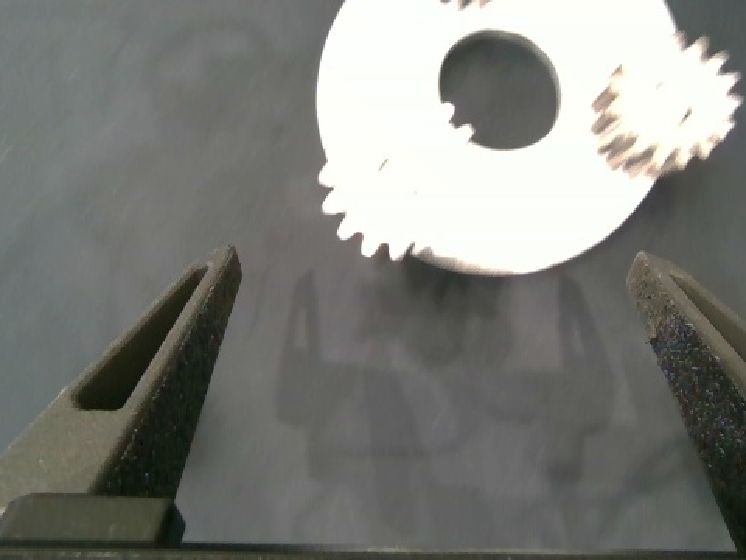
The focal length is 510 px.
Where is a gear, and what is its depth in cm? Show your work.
Location: (667, 103)
Opposite edges: (638, 59), (694, 156)
Size in the image = √((694 - 638)² + (156 - 59)²) = 112 px
Physical size ≈ 3.8 cm
Depth = focal length × physical size / size in the image = 510 × 3.8 / 112 = 17.3 cm
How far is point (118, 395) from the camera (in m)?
0.08
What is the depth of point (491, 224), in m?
0.20
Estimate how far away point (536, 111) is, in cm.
20.4
